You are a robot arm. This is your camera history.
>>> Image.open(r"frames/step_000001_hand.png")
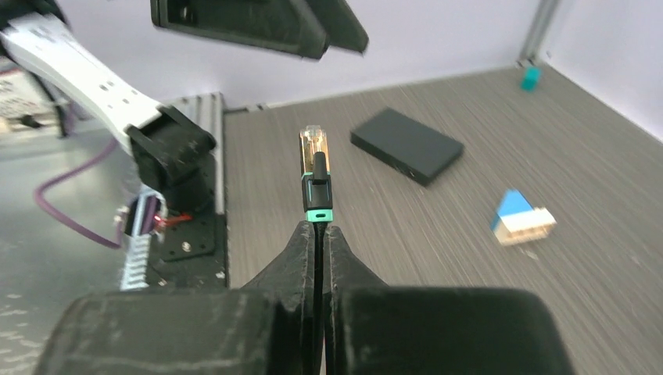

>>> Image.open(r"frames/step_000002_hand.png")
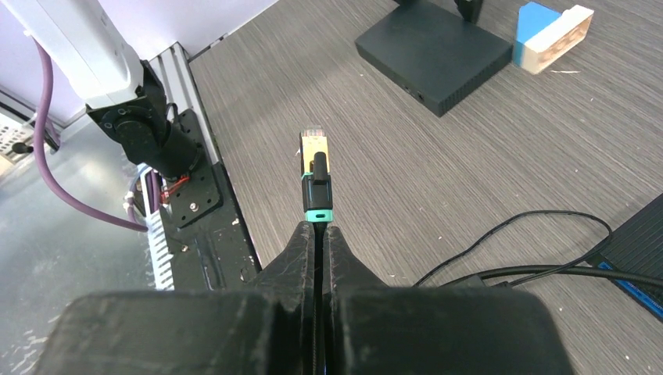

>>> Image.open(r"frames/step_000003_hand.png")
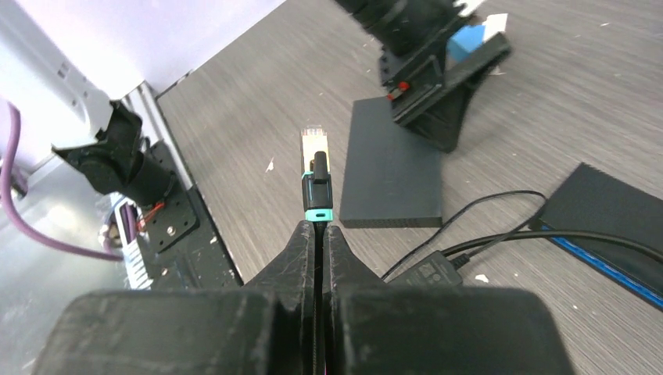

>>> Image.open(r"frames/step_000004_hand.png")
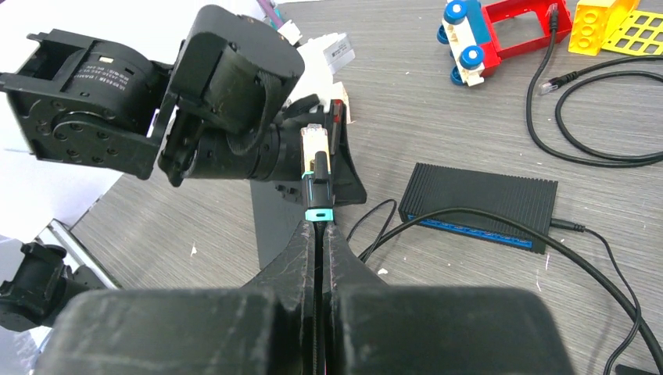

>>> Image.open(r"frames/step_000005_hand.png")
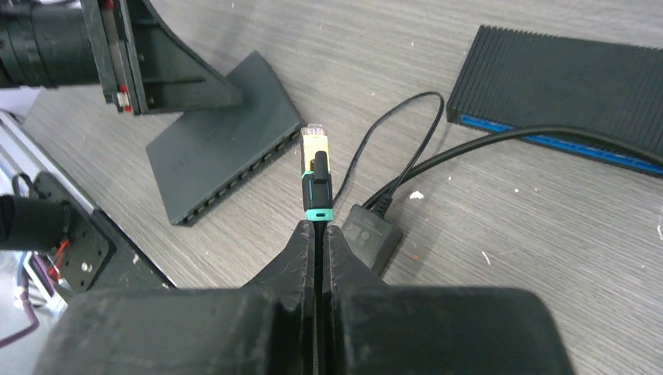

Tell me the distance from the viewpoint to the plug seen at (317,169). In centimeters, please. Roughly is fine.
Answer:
Its depth is about 14 centimeters.
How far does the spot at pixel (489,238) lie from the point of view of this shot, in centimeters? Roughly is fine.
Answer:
I'd estimate 23 centimeters.
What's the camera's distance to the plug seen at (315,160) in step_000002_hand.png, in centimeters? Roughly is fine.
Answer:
Around 14 centimeters.
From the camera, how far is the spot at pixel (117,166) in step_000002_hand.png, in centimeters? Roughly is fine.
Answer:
Somewhere near 54 centimeters.
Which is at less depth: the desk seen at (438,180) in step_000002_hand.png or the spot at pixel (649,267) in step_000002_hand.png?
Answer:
Looks like the spot at pixel (649,267) in step_000002_hand.png.
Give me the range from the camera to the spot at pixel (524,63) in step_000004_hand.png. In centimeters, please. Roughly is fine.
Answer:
Somewhere near 44 centimeters.
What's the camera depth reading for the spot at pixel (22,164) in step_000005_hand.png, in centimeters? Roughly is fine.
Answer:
The camera is 50 centimeters from the spot at pixel (22,164) in step_000005_hand.png.
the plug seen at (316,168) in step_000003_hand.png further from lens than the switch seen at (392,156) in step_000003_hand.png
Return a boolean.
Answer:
False
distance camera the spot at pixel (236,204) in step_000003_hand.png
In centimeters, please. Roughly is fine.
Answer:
Depth: 43 centimeters.
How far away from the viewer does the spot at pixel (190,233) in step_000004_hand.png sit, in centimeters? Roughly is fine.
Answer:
That's 51 centimeters.
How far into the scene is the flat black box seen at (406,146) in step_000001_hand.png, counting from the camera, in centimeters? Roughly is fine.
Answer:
Somewhere near 54 centimeters.
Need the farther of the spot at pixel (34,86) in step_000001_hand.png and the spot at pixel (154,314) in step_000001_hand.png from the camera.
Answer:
The spot at pixel (34,86) in step_000001_hand.png.
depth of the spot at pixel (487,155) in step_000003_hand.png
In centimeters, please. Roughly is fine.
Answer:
34 centimeters or so.
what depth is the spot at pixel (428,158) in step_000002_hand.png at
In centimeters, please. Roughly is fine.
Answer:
Estimated at 35 centimeters.
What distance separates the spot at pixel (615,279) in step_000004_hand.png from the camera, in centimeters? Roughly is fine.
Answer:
Maybe 28 centimeters.
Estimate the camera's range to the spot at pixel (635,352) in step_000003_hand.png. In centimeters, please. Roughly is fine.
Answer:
It's about 23 centimeters away.
